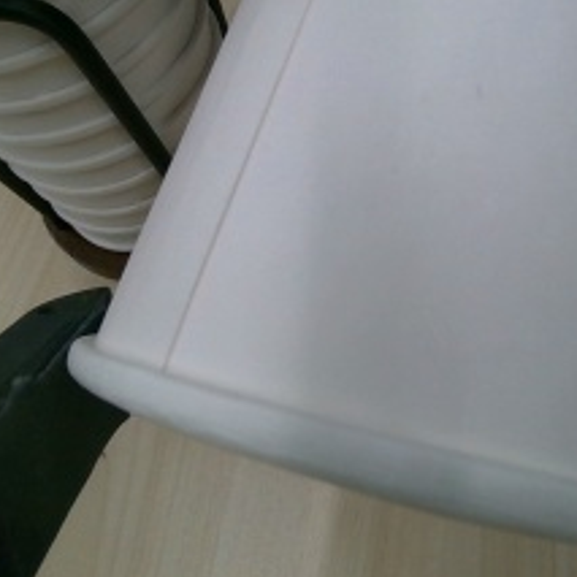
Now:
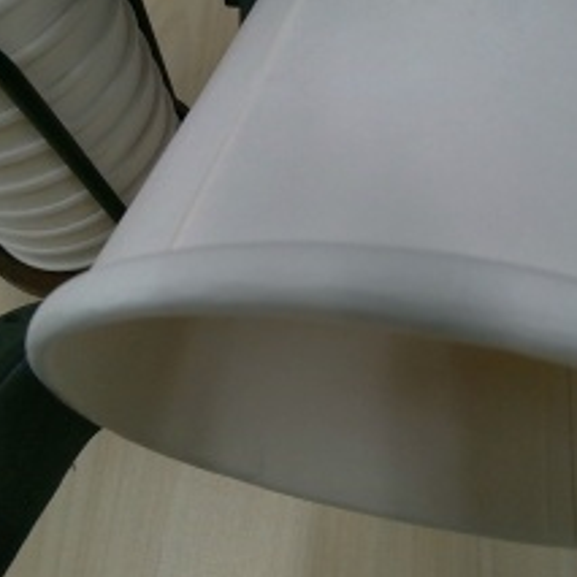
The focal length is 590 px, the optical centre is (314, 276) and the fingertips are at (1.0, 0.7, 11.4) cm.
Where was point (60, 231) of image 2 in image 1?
[128, 210]
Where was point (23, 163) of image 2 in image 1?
[92, 139]
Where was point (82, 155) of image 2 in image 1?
[150, 132]
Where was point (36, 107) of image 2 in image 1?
[106, 80]
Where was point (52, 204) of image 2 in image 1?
[120, 182]
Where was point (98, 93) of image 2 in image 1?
[167, 67]
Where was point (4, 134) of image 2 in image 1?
[74, 107]
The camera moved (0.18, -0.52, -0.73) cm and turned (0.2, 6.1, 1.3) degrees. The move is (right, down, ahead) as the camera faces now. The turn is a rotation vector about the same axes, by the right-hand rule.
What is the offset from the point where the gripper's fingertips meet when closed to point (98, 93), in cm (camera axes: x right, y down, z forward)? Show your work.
Match in image 1: (167, 67)
Lens distortion: small
Without the rotation = (167, 67) rotated by (-0.2, -6.1, -1.3) degrees = (94, 67)
Parallax in y = 67 - 93 = -26 px
Pixels from centre = 67 - 276 = -209 px
Depth = (focal length * move down - pixels from centre * move ahead) / parallax = (590 * (-0.52) - (-209) * (-0.73)) / (-26) = (-306.8 - 152.57) / (-26) = -459.37 / (-26) = 17.7 cm
Right of the camera = (x - centre x) * depth / focal length = (98 - 314) * 17.7 / 590 = -6.5 cm
Down from the camera = (y - centre y) * depth / focal length = (93 - 276) * 17.7 / 590 = -5.5 cm
From the fingertips = (right, down, depth) - fingertips = (-6.5, -5.5, 17.7) - (1.0, 0.7, 11.4) = (-7.5, -6.2, 6.3) cm
Would closing now pinch that exact spot? no
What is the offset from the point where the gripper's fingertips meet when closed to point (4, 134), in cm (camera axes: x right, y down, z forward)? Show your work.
Match in image 1: (74, 107)
Lens distortion: small
Without the rotation = (74, 107) rotated by (-0.2, -6.1, -1.3) degrees = (-7, 107)
Parallax in y = 107 - 134 = -27 px
Pixels from centre = 107 - 276 = -169 px
Depth = (focal length * move down - pixels from centre * move ahead) / parallax = (590 * (-0.52) - (-169) * (-0.73)) / (-27) = (-306.8 - 123.37) / (-27) = -430.17 / (-27) = 15.9 cm
Right of the camera = (x - centre x) * depth / focal length = (4 - 314) * 15.9 / 590 = -8.4 cm
Down from the camera = (y - centre y) * depth / focal length = (134 - 276) * 15.9 / 590 = -3.8 cm
From the fingertips = (right, down, depth) - fingertips = (-8.4, -3.8, 15.9) - (1.0, 0.7, 11.4) = (-9.4, -4.5, 4.5) cm
Would closing now pinch that exact spot? no
